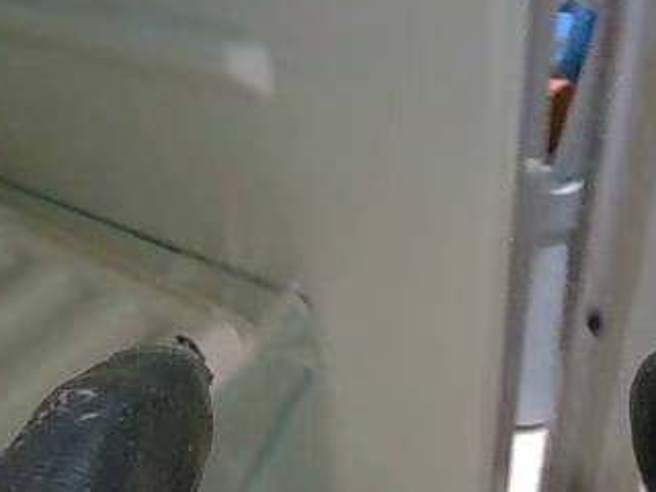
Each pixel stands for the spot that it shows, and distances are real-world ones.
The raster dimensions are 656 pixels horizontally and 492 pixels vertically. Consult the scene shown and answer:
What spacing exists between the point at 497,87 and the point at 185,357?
0.585 feet

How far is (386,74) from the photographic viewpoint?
26.7cm

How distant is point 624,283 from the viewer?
267 mm

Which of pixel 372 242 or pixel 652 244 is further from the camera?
pixel 372 242

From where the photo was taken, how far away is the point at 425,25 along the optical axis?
0.251 meters

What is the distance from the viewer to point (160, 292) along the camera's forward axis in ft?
1.023

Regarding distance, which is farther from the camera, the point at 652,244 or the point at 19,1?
the point at 19,1

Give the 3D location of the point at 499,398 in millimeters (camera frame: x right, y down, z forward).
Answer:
(68, 61, 324)

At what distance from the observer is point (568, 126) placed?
9.83 inches

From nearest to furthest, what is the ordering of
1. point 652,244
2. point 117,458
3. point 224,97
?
point 117,458
point 652,244
point 224,97

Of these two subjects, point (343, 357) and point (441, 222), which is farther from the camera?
point (343, 357)

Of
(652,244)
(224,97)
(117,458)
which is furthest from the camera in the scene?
(224,97)

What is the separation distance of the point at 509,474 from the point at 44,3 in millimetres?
267

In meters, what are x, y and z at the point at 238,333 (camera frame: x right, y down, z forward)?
(-0.032, 0.032, 0.302)

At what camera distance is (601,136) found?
0.805 feet

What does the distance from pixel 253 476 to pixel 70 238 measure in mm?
124

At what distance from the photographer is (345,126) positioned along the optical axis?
0.936ft

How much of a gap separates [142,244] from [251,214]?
0.047 metres

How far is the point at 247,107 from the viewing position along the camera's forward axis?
11.91 inches

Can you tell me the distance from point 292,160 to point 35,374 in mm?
116

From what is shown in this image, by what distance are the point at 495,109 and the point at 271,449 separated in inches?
7.06

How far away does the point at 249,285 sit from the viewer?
1.061 feet

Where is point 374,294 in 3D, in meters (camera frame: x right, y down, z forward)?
(0.018, 0.019, 0.323)
